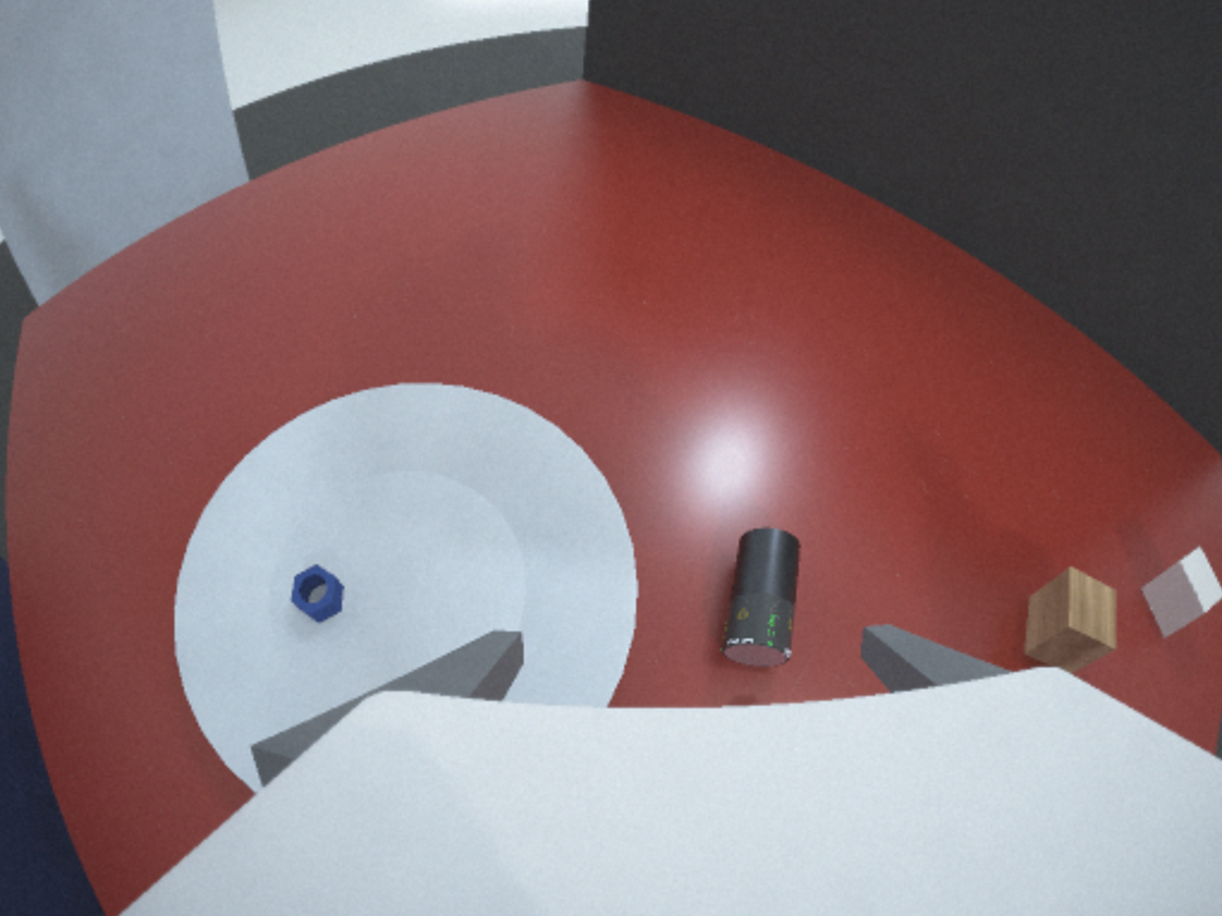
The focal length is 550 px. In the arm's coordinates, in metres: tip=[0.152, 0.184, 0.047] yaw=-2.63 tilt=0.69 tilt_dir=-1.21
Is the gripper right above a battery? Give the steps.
Battery: at (764, 599)
Where the gripper would land if lowered vertically: (667, 694)
Error right in the image ≈ 0.033 m
Error up in the image ≈ 0.030 m
Image right, in the arm's axes = (cos(yaw), sin(yaw)) = (cos(-2.63), sin(-2.63)) = (-0.872, -0.490)
Image up, in the arm's axes = (-sin(yaw), cos(yaw)) = (0.490, -0.872)
Move = error right × image right + error up × image up = 0.033 × (-0.872, -0.490) + 0.030 × (0.490, -0.872) = (-0.014, -0.042) m
Target = tip + move = (0.152, 0.184) + (-0.014, -0.042) = (0.138, 0.142) m
Distance to move = √((-0.014)² + (-0.042)²) = 0.044 m
Lined up (within 0.02 m)? 0.044 ≥ 0.02, so no
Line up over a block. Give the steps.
Block: at (1072, 620)
Where the gripper would land if lowered vertically: (667, 694)
Error right in the image ≈ 0.179 m
Error up in the image ≈ 0.010 m
Image right, in the arm's axes = (cos(yaw), sin(yaw)) = (cos(-2.63), sin(-2.63)) = (-0.872, -0.490)
Image up, in the arm's axes = (-sin(yaw), cos(yaw)) = (0.490, -0.872)
Move = error right × image right + error up × image up = 0.179 × (-0.872, -0.490) + 0.010 × (0.490, -0.872) = (-0.151, -0.096) m
Target = tip + move = (0.152, 0.184) + (-0.151, -0.096) = (0.001, 0.088) m
Distance to move = √((-0.151)² + (-0.096)²) = 0.179 m
Lined up before the move (within 0.02 m)? 0.179 ≥ 0.02, so no
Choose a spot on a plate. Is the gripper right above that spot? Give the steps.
Plate: at (410, 558)
Where the gripper would land if lowered vertically: (667, 694)
Error right in the image ≈ -0.107 m
Error up in the image ≈ 0.046 m
Image right, in the arm's axes = (cos(yaw), sin(yaw)) = (cos(-2.63), sin(-2.63)) = (-0.872, -0.490)
Image up, in the arm's axes = (-sin(yaw), cos(yaw)) = (0.490, -0.872)
Move = error right × image right + error up × image up = -0.107 × (-0.872, -0.490) + 0.046 × (0.490, -0.872) = (0.116, 0.012) m
Target = tip + move = (0.152, 0.184) + (0.116, 0.012) = (0.268, 0.196) m
Distance to move = √(0.116² + 0.012²) = 0.117 m
Lined up (within 0.02 m)? 0.117 ≥ 0.02, so no
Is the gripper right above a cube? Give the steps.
Cube: at (1182, 591)
Where the gripper would land if lowered vertically: (667, 694)
Error right in the image ≈ 0.301 m
Error up in the image ≈ 0.018 m
Image right, in the arm's axes = (cos(yaw), sin(yaw)) = (cos(-2.63), sin(-2.63)) = (-0.872, -0.490)
Image up, in the arm's axes = (-sin(yaw), cos(yaw)) = (0.490, -0.872)
Move = error right × image right + error up × image up = 0.301 × (-0.872, -0.490) + 0.018 × (0.490, -0.872) = (-0.254, -0.163) m
Target = tip + move = (0.152, 0.184) + (-0.254, -0.163) = (-0.102, 0.021) m
Distance to move = √((-0.254)² + (-0.163)²) = 0.302 m
Lined up (within 0.02 m)? 0.302 ≥ 0.02, so no
